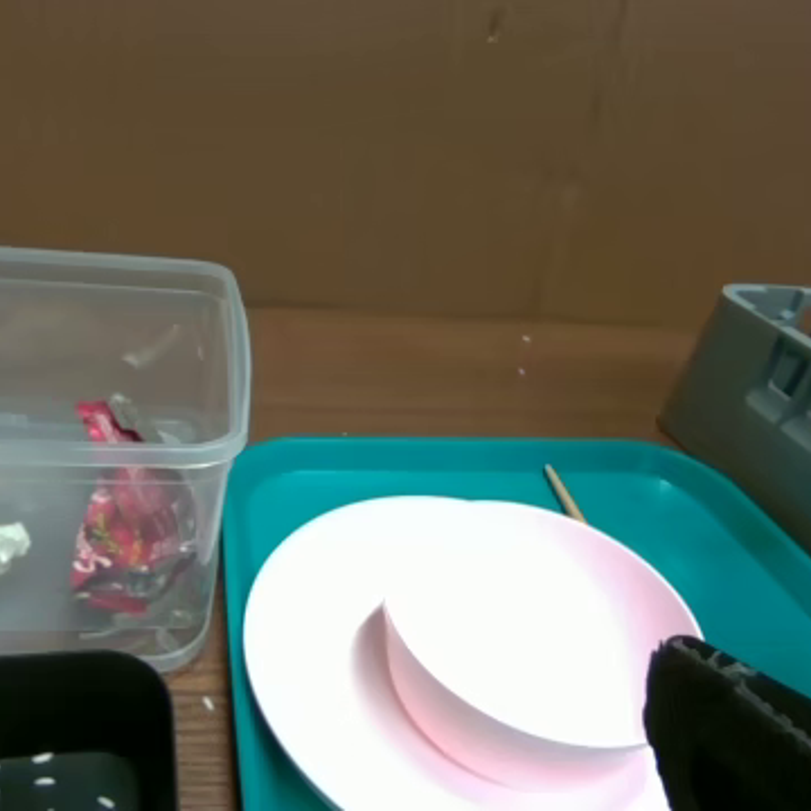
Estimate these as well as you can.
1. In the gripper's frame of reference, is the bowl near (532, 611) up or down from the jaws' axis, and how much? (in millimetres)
148 mm down
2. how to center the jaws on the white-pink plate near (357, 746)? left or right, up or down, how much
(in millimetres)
20 mm to the right and 150 mm down
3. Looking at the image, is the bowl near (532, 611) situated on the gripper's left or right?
right
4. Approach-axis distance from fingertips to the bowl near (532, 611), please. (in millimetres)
176 mm
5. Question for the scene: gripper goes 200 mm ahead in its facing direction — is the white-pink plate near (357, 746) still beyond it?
no
